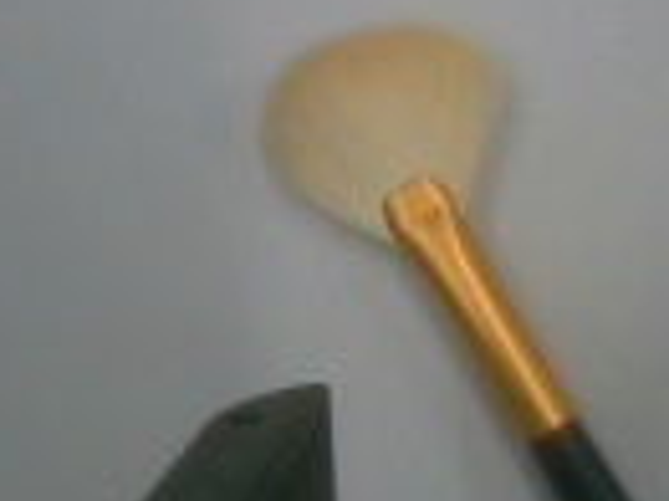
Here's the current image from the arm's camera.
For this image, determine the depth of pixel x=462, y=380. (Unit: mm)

143mm

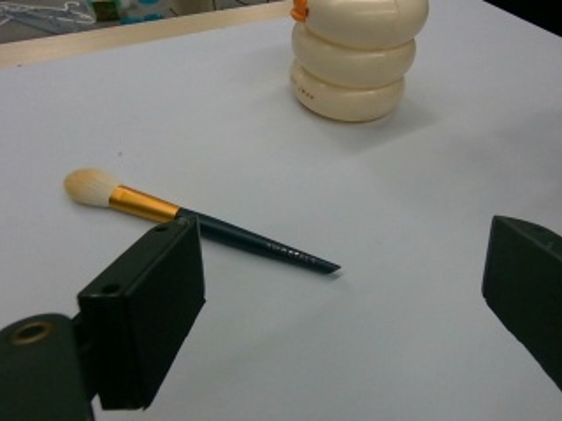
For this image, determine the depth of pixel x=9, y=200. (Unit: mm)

252mm

